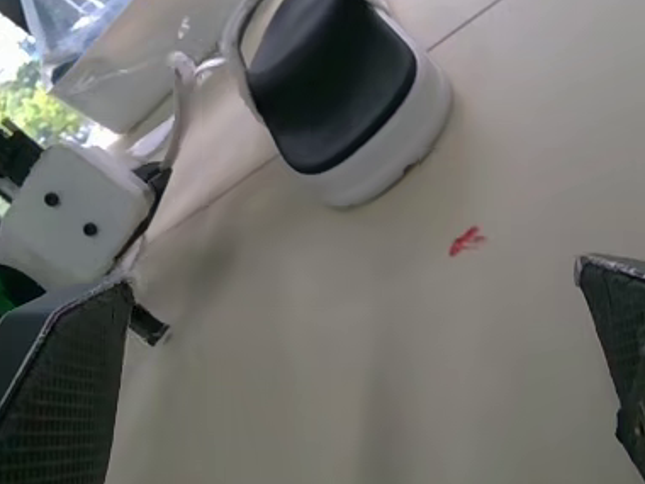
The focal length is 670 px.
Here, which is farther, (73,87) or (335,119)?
(73,87)

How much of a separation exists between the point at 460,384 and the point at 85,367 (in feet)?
0.369

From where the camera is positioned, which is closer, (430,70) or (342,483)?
(342,483)

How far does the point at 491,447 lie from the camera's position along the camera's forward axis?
0.153 metres

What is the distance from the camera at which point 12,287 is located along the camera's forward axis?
26.8cm

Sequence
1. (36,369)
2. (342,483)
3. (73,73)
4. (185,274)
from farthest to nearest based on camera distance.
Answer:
(73,73) > (185,274) > (342,483) > (36,369)

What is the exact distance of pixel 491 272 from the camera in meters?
0.187

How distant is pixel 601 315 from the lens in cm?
9.7

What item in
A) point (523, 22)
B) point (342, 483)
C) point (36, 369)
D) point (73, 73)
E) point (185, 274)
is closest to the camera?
point (36, 369)

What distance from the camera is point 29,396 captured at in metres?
0.066

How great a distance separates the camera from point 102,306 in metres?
0.091

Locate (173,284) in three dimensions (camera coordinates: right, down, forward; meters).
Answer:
(-0.080, 0.023, 0.354)

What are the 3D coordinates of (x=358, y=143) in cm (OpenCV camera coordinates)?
(1.4, -3.7, 24.6)

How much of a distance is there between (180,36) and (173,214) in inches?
11.34

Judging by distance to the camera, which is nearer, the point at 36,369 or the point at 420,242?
the point at 36,369

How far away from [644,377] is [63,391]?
70mm

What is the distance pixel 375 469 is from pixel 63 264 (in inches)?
6.28

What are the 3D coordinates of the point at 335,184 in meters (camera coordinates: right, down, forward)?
(0.005, -0.022, 0.255)

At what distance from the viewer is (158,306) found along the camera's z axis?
0.350 meters

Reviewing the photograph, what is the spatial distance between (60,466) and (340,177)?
0.190 metres

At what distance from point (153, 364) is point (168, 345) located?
0.012 m

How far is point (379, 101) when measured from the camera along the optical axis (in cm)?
24.7

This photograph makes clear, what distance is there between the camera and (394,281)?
0.711 feet
